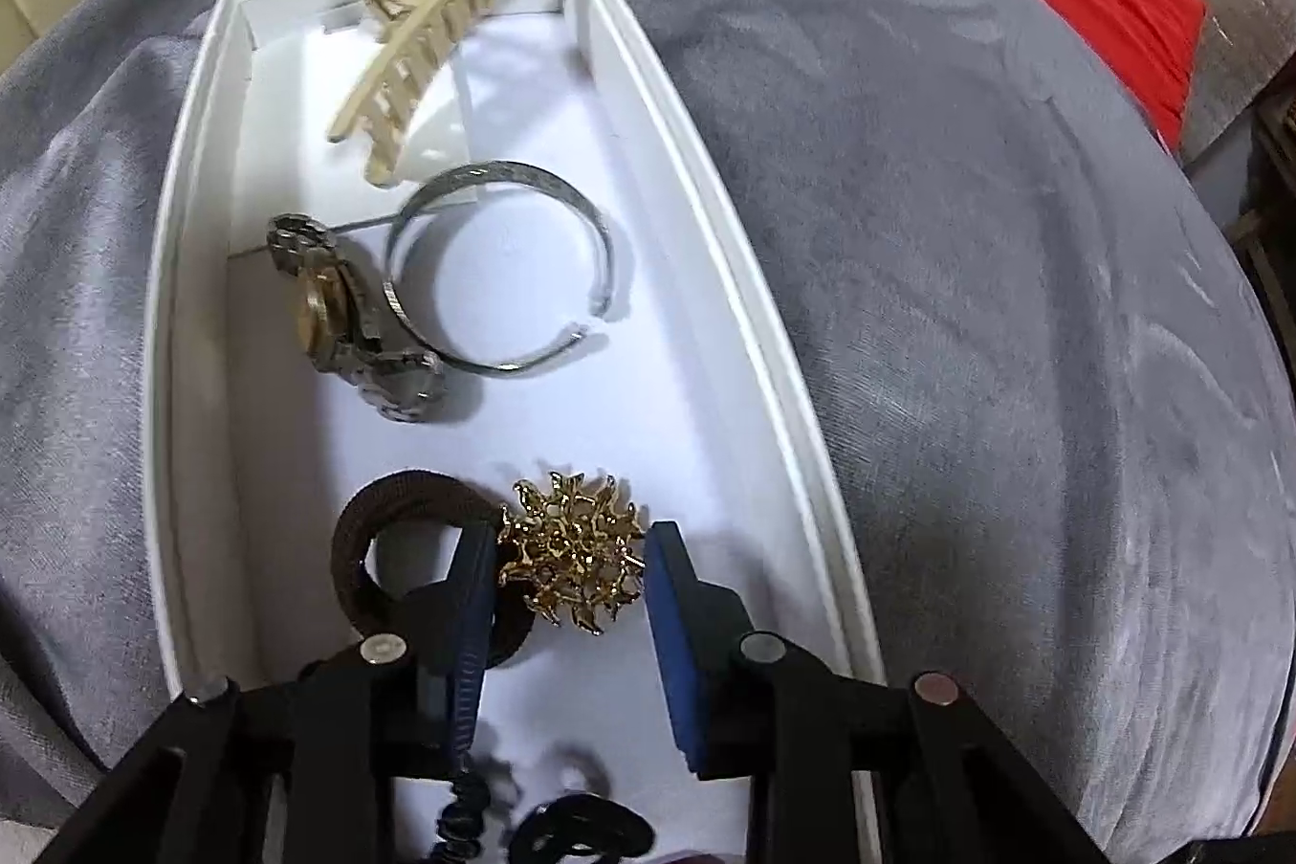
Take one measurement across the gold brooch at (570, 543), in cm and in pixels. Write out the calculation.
True size ≈ 3.3 cm
Endpoints: (564, 617), (577, 473)
Size in the image = √((577 - 564)² + (617 - 473)²) = 145 px
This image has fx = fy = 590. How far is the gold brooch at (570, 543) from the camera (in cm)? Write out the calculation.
Depth = focal length × true size / size in the image = 590 × 3.3 / 145 = 13.4 cm
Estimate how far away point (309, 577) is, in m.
0.123
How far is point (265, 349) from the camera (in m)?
0.140
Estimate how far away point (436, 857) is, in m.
0.099
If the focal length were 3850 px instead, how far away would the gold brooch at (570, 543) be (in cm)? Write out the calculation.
Depth = focal length × true size / size in the image = 3850 × 3.3 / 145 = 87.6 cm
